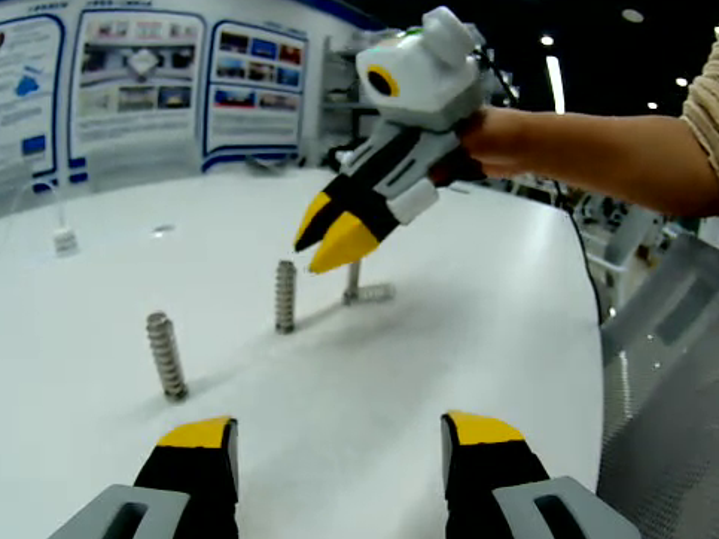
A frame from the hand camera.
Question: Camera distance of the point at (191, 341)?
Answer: about 21 cm

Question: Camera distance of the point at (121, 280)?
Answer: about 27 cm

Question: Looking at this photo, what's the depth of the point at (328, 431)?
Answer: about 16 cm

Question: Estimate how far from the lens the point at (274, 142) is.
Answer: about 248 cm

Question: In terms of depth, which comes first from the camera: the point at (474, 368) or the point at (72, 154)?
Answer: the point at (474, 368)

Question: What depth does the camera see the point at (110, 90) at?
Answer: about 126 cm

